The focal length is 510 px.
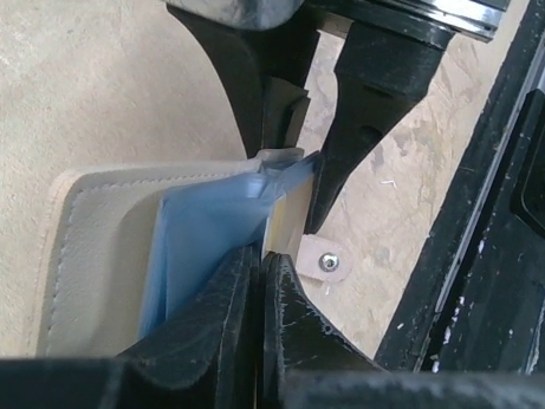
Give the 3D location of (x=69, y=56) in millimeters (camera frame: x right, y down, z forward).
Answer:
(-96, -70, 240)

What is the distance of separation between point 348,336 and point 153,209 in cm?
19.0

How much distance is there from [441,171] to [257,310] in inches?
10.60

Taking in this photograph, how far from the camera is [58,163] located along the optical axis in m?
0.23

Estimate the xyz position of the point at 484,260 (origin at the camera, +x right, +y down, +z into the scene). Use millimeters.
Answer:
(139, 37, 332)

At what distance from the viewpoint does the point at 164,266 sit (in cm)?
11.4

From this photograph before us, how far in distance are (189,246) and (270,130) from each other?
0.219 feet

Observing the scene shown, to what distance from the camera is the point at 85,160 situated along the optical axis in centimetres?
23.2

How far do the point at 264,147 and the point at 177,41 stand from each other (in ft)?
0.40

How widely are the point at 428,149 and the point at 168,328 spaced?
28.6 centimetres

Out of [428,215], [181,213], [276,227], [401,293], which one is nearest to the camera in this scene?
[181,213]

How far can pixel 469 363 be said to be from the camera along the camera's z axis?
30.3cm

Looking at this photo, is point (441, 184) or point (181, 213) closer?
point (181, 213)

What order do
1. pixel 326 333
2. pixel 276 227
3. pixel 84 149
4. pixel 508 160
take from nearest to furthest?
pixel 326 333 < pixel 276 227 < pixel 84 149 < pixel 508 160

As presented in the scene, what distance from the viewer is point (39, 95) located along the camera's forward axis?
23.0cm

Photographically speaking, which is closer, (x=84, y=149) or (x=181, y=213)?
(x=181, y=213)

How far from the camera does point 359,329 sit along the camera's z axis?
278 millimetres

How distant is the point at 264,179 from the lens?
0.14m

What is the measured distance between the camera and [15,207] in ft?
0.70

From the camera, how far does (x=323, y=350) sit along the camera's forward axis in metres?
0.08

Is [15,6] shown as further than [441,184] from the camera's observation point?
No

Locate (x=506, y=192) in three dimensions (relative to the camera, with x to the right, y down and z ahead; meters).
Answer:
(0.169, -0.009, 0.362)

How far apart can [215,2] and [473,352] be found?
0.963 ft
